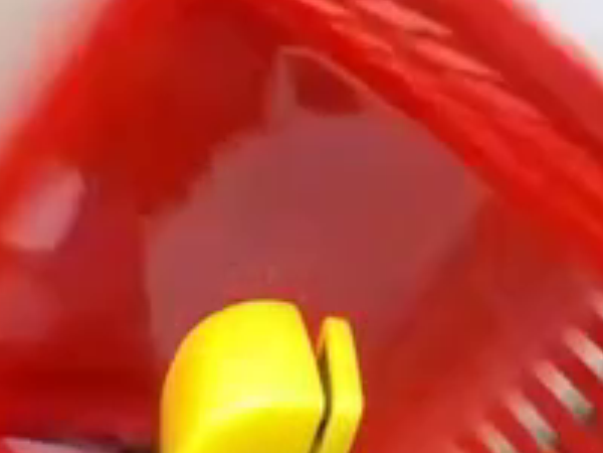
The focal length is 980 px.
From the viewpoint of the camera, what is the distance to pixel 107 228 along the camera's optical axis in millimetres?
157

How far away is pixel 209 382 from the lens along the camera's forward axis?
86 mm

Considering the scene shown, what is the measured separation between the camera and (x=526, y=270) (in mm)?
176

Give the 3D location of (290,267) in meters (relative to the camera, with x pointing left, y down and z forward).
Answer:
(0.002, 0.007, 0.168)

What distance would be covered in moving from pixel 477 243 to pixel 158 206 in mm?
55

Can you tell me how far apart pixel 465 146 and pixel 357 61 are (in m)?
0.023

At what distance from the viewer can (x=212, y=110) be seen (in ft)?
0.502

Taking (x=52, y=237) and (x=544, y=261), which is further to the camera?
(x=544, y=261)

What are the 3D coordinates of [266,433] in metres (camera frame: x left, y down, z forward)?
(0.003, 0.018, 0.082)

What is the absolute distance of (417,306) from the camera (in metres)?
0.176

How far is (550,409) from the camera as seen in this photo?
172 millimetres

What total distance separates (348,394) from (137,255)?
3.22 inches

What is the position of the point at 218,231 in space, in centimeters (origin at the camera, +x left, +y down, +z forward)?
(1.4, 0.1, 16.2)

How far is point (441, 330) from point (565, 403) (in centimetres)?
2.4

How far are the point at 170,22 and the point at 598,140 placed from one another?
0.214ft

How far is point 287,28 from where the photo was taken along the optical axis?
0.489 feet

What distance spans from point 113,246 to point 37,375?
0.091 feet

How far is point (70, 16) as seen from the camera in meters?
0.144

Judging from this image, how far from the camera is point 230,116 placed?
0.506 feet
